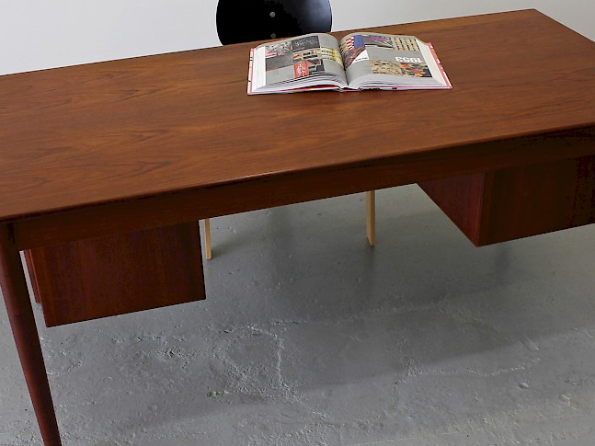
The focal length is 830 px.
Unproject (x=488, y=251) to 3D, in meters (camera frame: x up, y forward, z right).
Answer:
(-0.09, 2.64, 0.60)

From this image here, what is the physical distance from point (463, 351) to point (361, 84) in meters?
0.77

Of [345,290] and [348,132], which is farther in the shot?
[345,290]

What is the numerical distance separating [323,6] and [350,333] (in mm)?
1030

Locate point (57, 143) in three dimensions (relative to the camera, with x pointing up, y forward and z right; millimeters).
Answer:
(175, 1833, -530)

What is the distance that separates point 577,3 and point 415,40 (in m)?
1.75

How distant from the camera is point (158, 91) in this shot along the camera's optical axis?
6.83 feet

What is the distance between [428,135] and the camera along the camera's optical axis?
1787mm

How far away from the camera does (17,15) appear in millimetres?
3064

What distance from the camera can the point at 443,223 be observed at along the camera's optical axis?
280 centimetres

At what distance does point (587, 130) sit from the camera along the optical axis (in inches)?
73.2

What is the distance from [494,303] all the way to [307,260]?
594 millimetres

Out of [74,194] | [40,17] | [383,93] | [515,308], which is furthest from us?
[40,17]

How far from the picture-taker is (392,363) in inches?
86.4

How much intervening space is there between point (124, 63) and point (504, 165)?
1.06 meters

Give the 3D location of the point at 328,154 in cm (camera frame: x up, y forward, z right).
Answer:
(14, 172, 6)

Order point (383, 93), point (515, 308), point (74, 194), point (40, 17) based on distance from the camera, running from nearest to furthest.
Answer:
point (74, 194), point (383, 93), point (515, 308), point (40, 17)

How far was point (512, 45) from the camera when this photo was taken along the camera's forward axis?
228 centimetres

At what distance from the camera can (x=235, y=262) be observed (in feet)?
8.71

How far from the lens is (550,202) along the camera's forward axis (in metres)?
2.11

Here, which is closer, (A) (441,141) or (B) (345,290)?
(A) (441,141)

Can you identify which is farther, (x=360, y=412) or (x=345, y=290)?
(x=345, y=290)

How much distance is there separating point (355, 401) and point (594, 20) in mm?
2456
